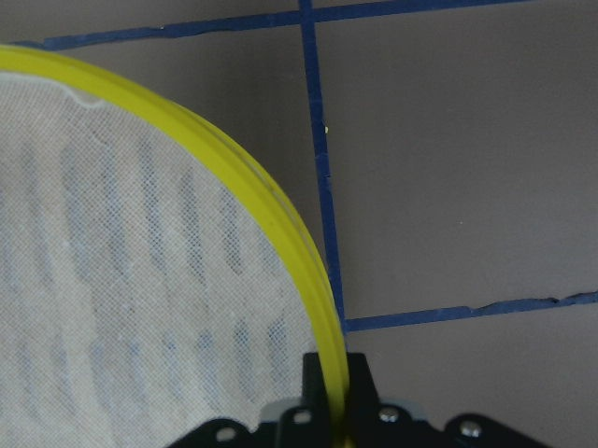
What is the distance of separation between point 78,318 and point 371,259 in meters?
0.226

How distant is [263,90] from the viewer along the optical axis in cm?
32.5

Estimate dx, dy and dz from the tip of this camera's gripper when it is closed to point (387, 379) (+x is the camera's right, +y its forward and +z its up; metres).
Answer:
(0.058, 0.190, -0.068)

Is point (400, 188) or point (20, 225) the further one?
point (400, 188)

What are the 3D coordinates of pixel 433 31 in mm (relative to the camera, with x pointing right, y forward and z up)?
(98, 322, 143)

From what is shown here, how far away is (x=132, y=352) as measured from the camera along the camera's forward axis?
162 mm

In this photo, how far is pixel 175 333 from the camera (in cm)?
16.1

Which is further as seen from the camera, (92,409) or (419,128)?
(419,128)

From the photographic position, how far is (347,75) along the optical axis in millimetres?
324

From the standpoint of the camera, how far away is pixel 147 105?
0.118 m

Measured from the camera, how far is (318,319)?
12.7 cm

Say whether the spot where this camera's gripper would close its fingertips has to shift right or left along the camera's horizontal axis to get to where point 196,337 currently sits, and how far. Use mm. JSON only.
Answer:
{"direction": "left", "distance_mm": 50}

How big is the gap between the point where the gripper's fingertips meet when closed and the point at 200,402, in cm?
5.1

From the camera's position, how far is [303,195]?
1.095ft

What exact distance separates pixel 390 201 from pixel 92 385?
0.239 meters

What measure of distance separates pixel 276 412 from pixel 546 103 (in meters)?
0.317

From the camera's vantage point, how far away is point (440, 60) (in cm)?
32.4

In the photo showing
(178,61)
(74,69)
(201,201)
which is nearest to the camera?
(74,69)

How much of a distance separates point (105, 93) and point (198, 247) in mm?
60

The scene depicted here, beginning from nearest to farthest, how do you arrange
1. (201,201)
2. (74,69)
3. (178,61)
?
(74,69) < (201,201) < (178,61)

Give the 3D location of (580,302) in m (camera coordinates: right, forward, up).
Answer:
(0.223, 0.345, -0.063)

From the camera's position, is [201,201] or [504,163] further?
[504,163]

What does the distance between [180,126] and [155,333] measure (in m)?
0.082

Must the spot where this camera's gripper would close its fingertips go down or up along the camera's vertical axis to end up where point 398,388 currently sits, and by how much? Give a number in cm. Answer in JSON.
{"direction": "down", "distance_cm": 7.6}

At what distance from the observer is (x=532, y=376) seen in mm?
351

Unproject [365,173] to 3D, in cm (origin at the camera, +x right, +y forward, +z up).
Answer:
(5.0, 33.3, 3.9)

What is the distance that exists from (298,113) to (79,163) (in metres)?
0.203
